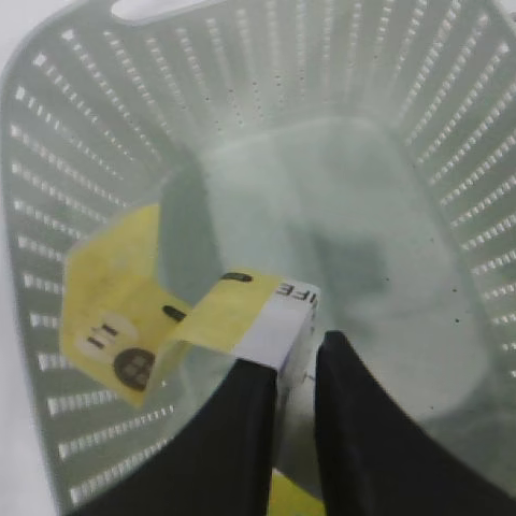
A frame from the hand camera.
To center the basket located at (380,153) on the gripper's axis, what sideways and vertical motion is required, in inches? Approximately 1.7 inches right and 0.3 inches up.
